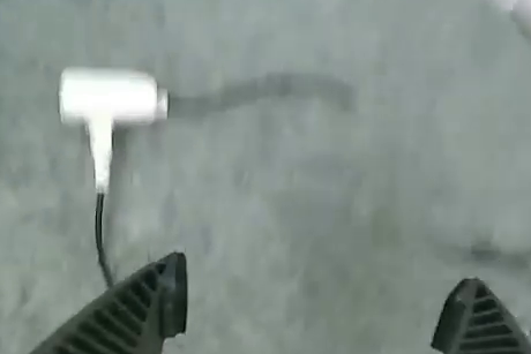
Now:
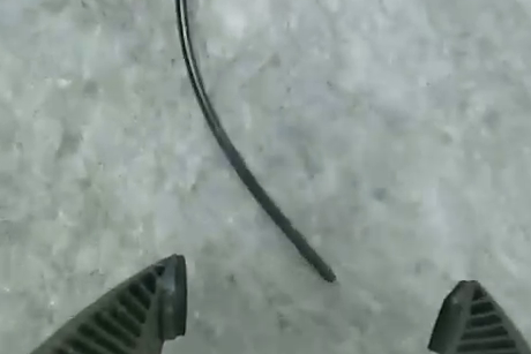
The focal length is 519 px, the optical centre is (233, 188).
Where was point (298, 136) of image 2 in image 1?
hidden
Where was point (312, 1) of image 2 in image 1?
[190, 214]
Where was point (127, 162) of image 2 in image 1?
[53, 315]
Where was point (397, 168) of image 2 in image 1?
[232, 323]
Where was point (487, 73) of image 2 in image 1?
[313, 260]
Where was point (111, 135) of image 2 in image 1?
[46, 299]
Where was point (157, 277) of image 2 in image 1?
on the gripper
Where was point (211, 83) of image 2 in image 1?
[114, 268]
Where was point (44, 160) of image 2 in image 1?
[5, 313]
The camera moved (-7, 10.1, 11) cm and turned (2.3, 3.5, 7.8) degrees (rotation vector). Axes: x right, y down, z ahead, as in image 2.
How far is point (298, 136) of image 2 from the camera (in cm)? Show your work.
In image 1: hidden, so can't triangulate
Depth ≈ 18.4 cm
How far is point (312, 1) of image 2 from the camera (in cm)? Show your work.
In image 1: (190, 214)
Lens distortion: small
Corrected for the turn = (190, 214) rotated by (-2.3, -3.5, -7.8) degrees = (163, 243)
Shift in y = 243 - 1 = 242 px
Pixels from centre = 243 - 188 = 55 px
Depth = (focal length × move down - pixels from centre × move ahead) / shift = (519 × 10.1 - 55 × 11) / 242 = (5241.9 - 605) / 242 = 4636.9 / 242 = 19.2 cm
